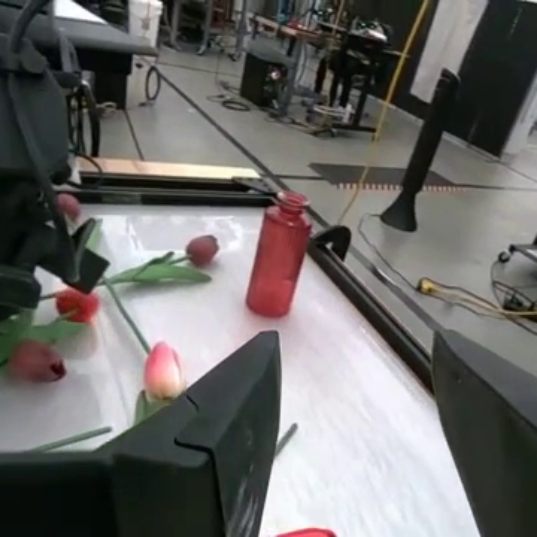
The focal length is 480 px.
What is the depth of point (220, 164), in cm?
344.4
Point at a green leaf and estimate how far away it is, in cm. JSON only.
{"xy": [9, 342], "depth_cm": 38.6}
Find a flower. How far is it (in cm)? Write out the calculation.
Pixel: (35, 364)
Endpoints: (8, 360), (61, 360)
Size in the image = 61 − 8 = 53 px
Actual size ≈ 4.3 cm
Depth = focal length × actual size ÷ size in the image = 480 × 4.3 ÷ 53 = 38.9 cm
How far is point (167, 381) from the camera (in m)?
0.374
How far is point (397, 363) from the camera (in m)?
0.519
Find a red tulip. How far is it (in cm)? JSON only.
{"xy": [85, 306], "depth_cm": 43.7}
